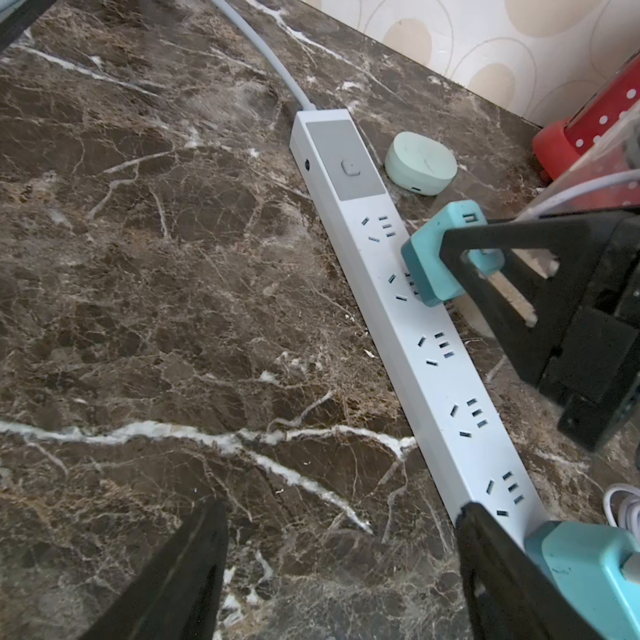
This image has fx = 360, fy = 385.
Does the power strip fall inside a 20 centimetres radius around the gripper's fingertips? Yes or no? Yes.
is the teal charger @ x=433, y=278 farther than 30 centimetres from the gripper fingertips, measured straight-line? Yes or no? No.
